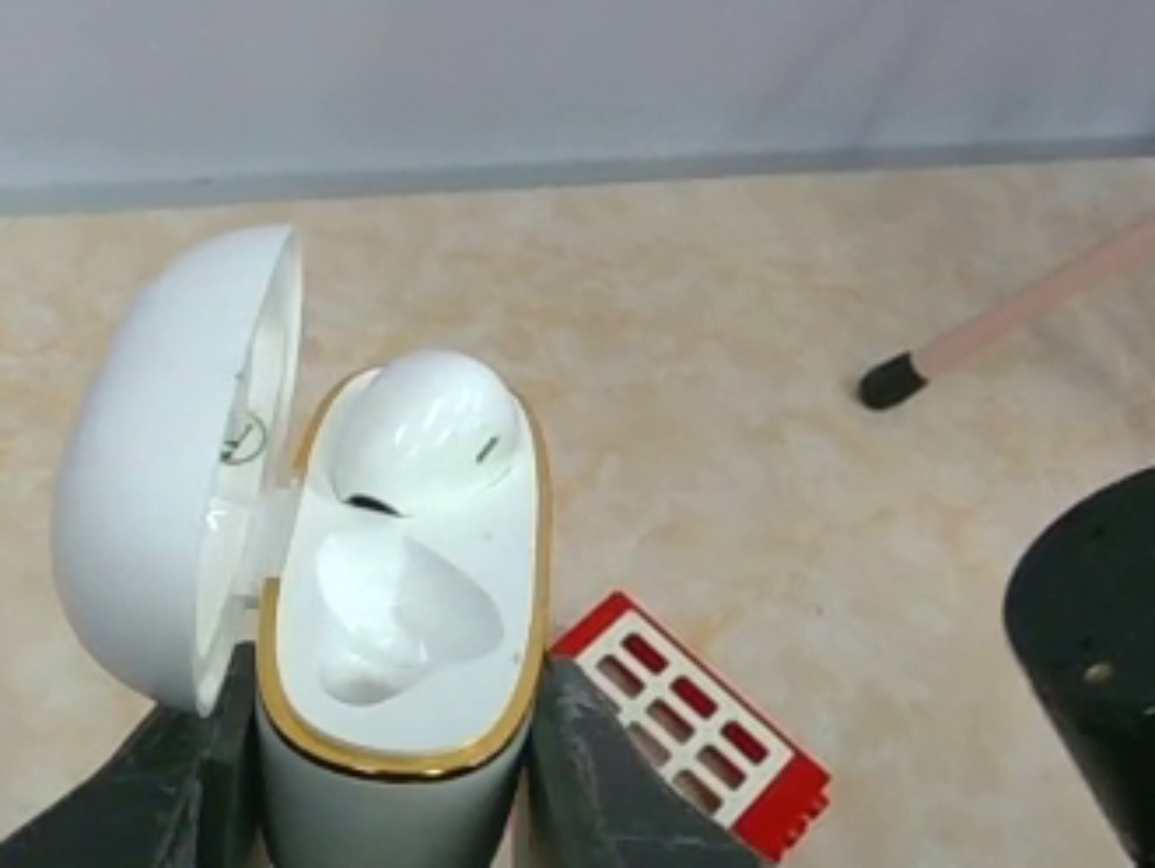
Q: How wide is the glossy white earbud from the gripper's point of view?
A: 1.8 cm wide.
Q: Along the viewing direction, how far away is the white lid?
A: That's 11.1 cm.
